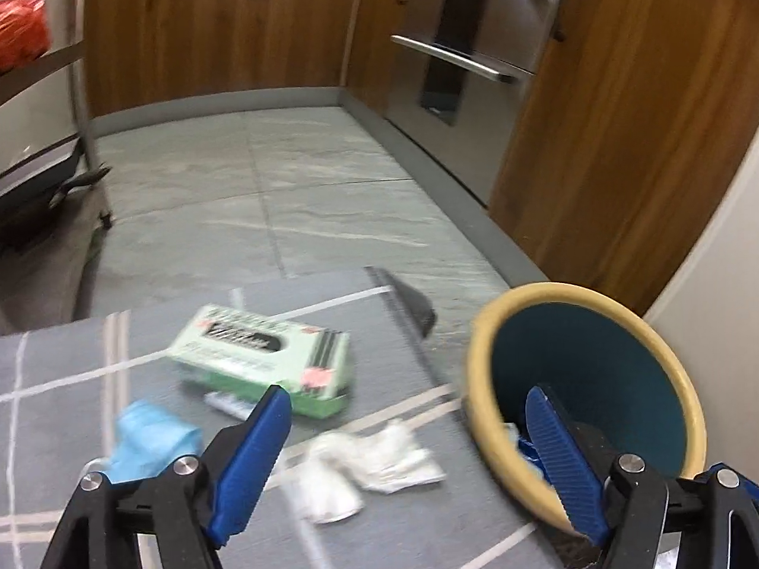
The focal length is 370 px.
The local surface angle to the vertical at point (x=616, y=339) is 11°.
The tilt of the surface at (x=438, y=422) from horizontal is 0°.
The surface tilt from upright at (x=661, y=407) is 6°.
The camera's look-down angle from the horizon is 43°.
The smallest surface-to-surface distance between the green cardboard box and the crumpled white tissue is 0.5 in.
